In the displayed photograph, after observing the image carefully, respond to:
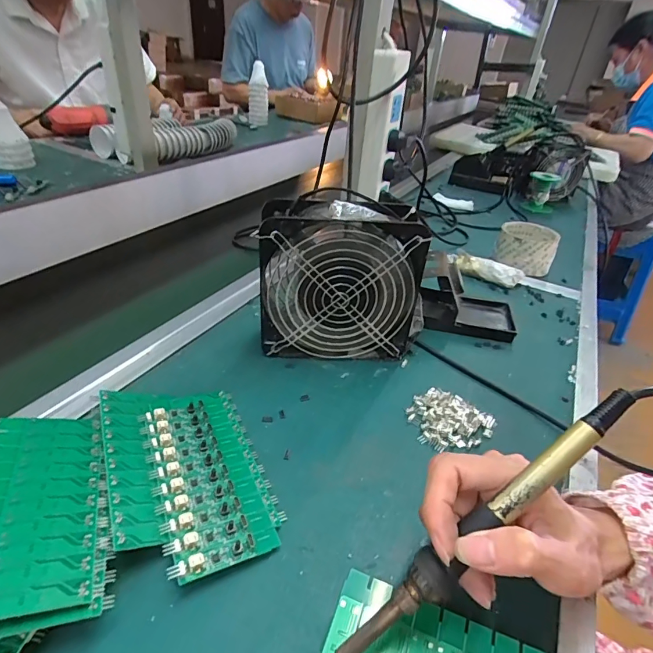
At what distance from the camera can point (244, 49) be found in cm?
184.0

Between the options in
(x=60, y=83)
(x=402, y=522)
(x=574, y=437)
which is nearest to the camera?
(x=574, y=437)

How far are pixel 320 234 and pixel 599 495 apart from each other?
0.888 feet

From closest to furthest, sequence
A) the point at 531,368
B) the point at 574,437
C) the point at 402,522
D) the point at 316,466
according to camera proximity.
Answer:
the point at 574,437, the point at 402,522, the point at 316,466, the point at 531,368

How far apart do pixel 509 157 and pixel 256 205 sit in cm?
64.7

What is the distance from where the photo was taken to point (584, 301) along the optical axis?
571 millimetres

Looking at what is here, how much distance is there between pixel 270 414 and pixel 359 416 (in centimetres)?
8.0

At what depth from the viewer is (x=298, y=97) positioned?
5.610 feet

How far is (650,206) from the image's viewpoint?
5.397 feet

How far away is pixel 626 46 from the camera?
1.634 m

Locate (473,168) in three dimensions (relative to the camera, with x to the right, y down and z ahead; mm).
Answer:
(358, -385, 1006)

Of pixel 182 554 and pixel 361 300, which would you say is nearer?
pixel 182 554

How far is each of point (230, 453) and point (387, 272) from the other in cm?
20.3

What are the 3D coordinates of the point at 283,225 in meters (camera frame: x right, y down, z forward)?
(-0.036, -0.085, 0.350)

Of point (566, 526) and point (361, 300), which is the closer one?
point (566, 526)

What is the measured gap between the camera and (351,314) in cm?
39.7

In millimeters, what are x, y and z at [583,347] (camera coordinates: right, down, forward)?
(294, 24, 471)

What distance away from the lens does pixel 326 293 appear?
38.3 centimetres

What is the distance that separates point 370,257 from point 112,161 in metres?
0.857

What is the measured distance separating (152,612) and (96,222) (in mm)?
472

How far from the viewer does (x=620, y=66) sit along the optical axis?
1721 mm

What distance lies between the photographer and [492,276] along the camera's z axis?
59.0cm

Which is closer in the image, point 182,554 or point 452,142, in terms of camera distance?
point 182,554
